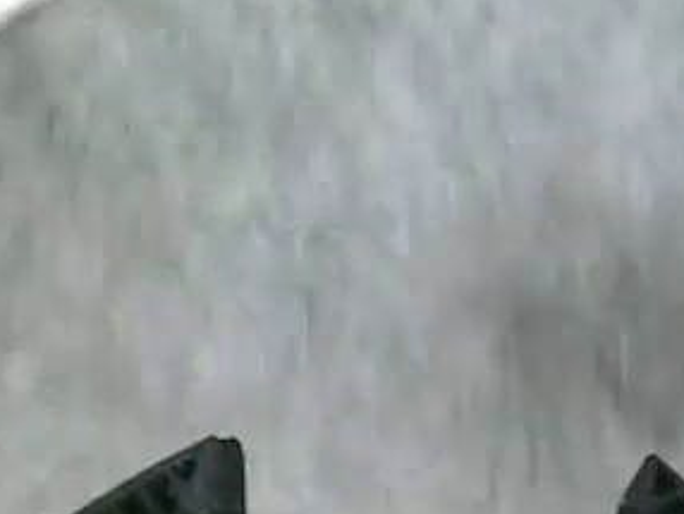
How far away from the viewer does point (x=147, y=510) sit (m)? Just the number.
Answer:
0.115
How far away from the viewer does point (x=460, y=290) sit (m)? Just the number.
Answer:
0.193
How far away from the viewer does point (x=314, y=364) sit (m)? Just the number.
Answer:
0.194
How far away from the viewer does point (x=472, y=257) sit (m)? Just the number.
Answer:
0.192
